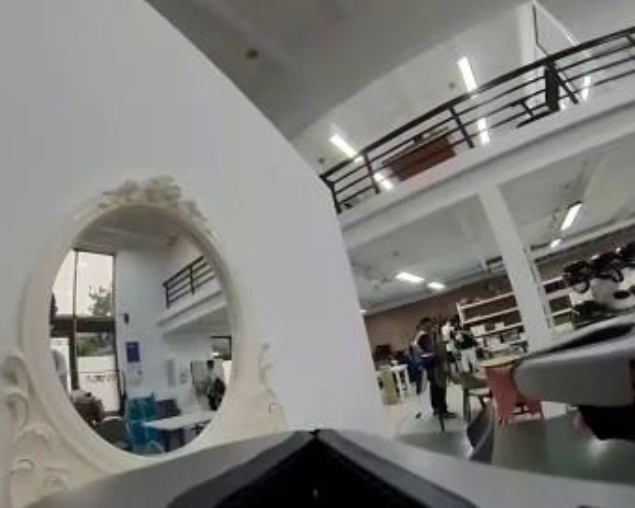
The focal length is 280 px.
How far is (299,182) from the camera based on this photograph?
1.42 metres

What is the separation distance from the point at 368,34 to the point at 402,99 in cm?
133.5

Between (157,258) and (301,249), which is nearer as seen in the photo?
(157,258)

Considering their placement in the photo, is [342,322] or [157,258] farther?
[342,322]

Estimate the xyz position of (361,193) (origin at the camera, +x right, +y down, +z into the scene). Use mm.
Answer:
(595, -833, 3796)

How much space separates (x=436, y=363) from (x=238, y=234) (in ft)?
11.51

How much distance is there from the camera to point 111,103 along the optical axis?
639mm

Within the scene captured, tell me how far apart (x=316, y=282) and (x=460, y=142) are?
2.97 m

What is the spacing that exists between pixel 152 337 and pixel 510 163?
337.7cm

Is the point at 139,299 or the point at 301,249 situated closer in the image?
the point at 139,299

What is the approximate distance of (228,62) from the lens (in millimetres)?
3916

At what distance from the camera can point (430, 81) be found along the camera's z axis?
4.43 m

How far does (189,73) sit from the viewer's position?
3.261ft

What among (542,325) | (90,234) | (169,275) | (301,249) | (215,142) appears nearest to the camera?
(90,234)

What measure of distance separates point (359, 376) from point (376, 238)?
2.58 metres

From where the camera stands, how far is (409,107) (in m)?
4.84

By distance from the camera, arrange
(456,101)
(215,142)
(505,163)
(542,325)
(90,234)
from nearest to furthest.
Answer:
(90,234) < (215,142) < (542,325) < (505,163) < (456,101)

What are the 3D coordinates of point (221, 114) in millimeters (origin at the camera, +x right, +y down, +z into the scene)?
(-385, -572, 1065)

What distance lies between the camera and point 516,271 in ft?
7.93

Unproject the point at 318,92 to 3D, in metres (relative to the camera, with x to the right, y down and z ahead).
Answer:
(0.021, -2.760, 4.511)

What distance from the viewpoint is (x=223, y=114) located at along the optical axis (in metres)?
1.08

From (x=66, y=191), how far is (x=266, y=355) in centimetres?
64.8

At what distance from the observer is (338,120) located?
16.357ft
